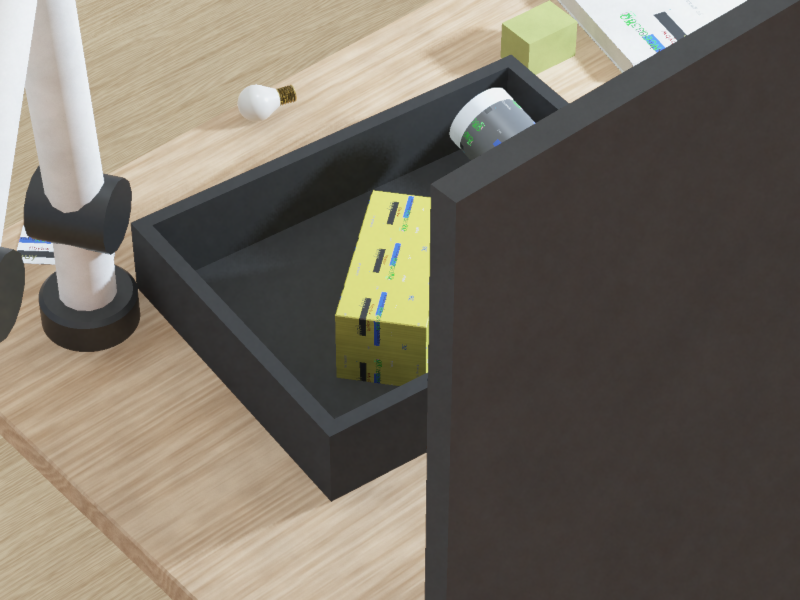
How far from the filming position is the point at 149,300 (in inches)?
81.86

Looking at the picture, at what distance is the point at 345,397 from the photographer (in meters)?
1.994

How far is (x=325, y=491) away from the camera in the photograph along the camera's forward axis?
6.289 ft

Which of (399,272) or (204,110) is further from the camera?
(204,110)

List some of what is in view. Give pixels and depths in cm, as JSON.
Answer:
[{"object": "block", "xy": [540, 37], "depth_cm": 228.2}, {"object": "box", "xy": [387, 294], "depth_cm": 197.8}]

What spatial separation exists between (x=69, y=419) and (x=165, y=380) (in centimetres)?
8.7

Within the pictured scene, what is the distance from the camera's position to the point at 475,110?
209.7 centimetres

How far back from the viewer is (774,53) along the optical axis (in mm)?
1410

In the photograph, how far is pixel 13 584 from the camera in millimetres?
2633

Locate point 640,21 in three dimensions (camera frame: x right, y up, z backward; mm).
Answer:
(230, 267, -2328)

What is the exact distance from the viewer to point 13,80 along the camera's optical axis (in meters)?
1.643

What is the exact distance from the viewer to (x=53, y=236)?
1.961 metres

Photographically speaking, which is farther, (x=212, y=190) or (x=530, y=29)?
(x=530, y=29)

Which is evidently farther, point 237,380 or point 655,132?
point 237,380

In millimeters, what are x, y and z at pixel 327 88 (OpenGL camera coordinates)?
(-68, 199, -2291)

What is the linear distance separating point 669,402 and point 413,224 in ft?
1.726

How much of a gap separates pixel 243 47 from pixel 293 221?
3.975 ft

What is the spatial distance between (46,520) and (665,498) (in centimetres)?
122.0
